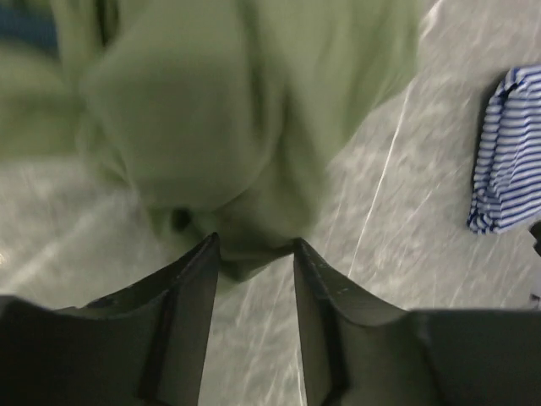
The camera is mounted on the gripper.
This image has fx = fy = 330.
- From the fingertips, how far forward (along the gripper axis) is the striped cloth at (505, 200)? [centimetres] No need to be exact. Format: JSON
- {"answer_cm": 17}
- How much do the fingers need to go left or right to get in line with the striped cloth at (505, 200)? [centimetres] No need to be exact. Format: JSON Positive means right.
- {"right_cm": 28}
